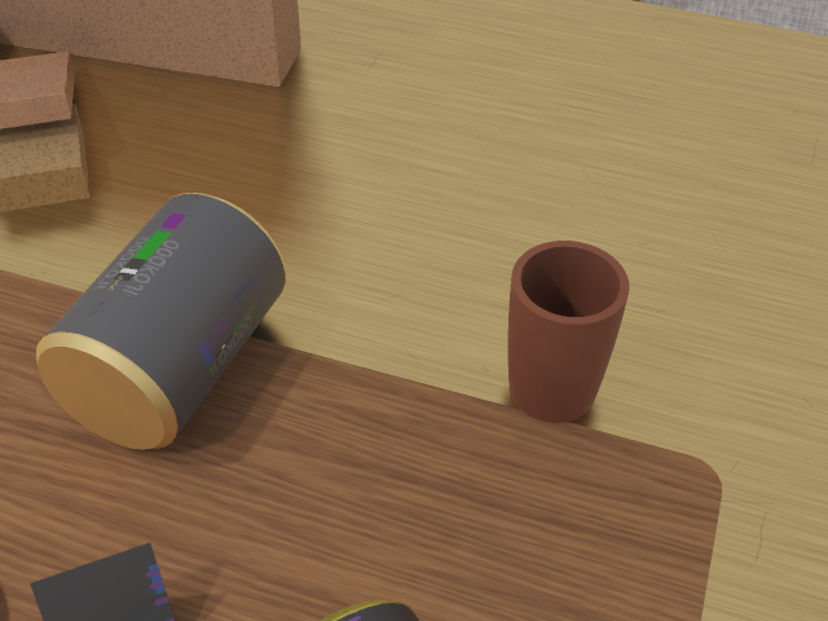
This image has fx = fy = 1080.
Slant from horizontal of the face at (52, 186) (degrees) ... 90°
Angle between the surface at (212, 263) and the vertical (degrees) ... 57°
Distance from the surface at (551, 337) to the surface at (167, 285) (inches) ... 6.8 in
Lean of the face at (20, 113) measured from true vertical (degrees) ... 19°
